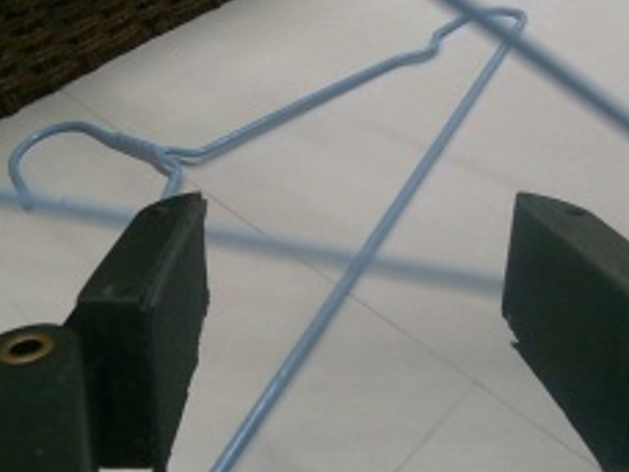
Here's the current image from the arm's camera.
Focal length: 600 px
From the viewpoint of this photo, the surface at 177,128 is 31.0 centimetres away.
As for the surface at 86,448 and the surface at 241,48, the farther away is the surface at 241,48.
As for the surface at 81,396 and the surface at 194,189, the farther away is the surface at 194,189.
